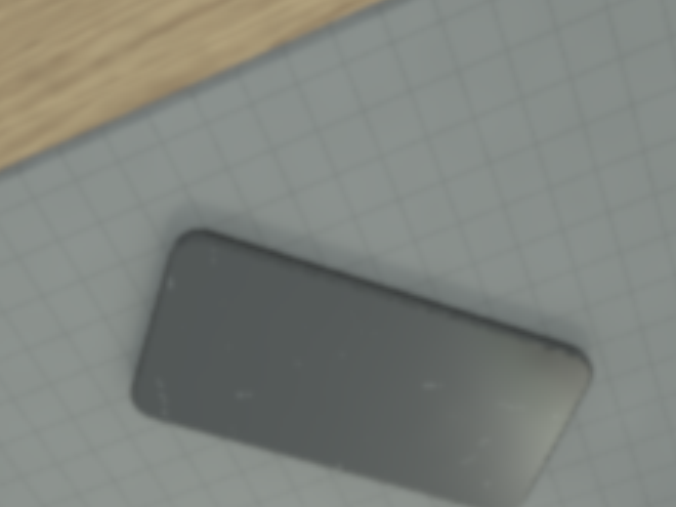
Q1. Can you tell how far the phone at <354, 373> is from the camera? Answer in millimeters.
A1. 272

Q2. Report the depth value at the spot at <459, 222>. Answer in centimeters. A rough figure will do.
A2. 26

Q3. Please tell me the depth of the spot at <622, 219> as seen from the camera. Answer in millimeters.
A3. 263

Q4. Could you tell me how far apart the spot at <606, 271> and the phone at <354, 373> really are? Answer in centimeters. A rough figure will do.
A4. 10

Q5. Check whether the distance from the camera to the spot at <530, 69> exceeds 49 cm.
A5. no

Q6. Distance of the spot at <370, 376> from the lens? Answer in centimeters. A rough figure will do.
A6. 27

